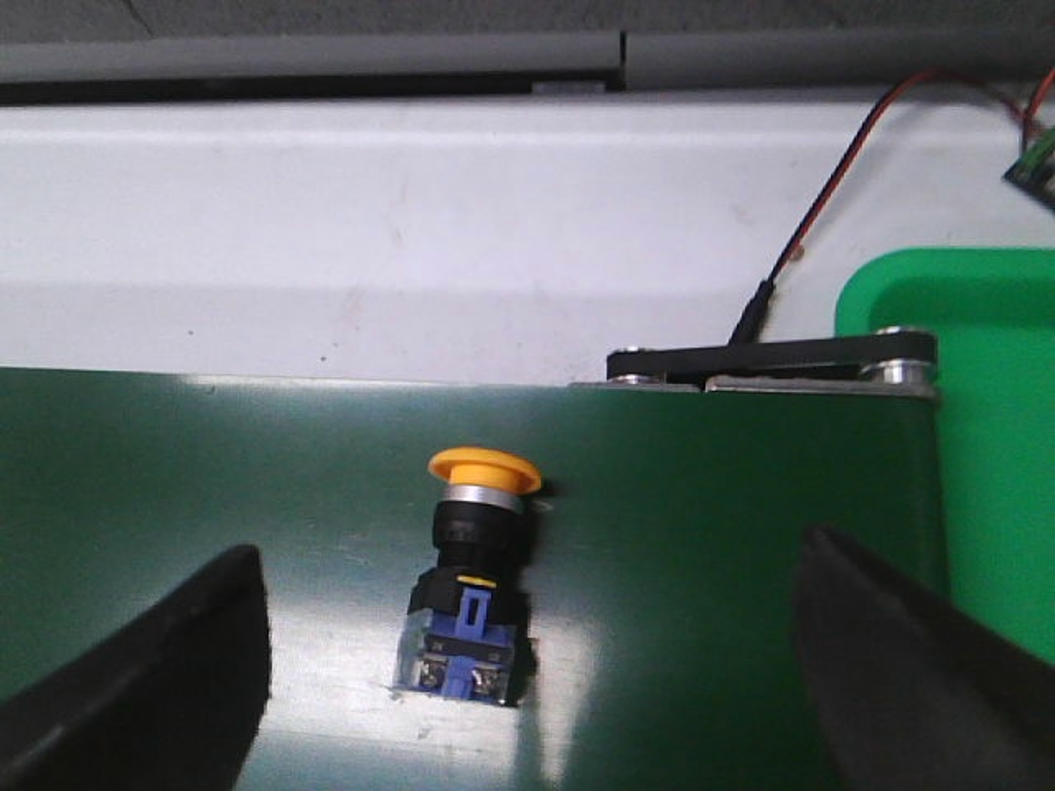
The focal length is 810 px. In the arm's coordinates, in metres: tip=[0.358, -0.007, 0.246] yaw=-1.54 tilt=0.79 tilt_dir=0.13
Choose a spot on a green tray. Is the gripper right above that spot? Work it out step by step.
Green tray: pixel (986, 300)
Spot straight below the gripper: (595, 682)
Error right in the image ≈ 0.168 m
Error up in the image ≈ 0.149 m
Image right, in the arm's axes = (cos(yaw), sin(yaw)) = (cos(-1.54), sin(-1.54)) = (0.031, -1.000)
Image up, in the arm's axes = (-sin(yaw), cos(yaw)) = (1.000, 0.031)
Move = error right × image right + error up × image up = 0.168 × (0.031, -1.000) + 0.149 × (1.000, 0.031) = (0.154, -0.163) m
Target = tip + move = (0.358, -0.007) + (0.154, -0.163) = (0.512, -0.170) m
Length of the move = √(0.154² + (-0.163)²) = 0.224 m
Lined up (within 0.02 m)? 0.224 ≥ 0.02, so no
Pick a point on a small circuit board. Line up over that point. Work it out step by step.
Small circuit board: pixel (1031, 173)
Spot straight below the gripper: (595, 682)
Error right in the image ≈ 0.205 m
Error up in the image ≈ 0.215 m
Image right, in the arm's axes = (cos(yaw), sin(yaw)) = (cos(-1.54), sin(-1.54)) = (0.031, -1.000)
Image up, in the arm's axes = (-sin(yaw), cos(yaw)) = (1.000, 0.031)
Move = error right × image right + error up × image up = 0.205 × (0.031, -1.000) + 0.215 × (1.000, 0.031) = (0.221, -0.198) m
Target = tip + move = (0.358, -0.007) + (0.221, -0.198) = (0.579, -0.205) m
Length of the move = √(0.221² + (-0.198)²) = 0.297 m
Lined up to begin with (within 0.02 m)? 0.297 ≥ 0.02, so no
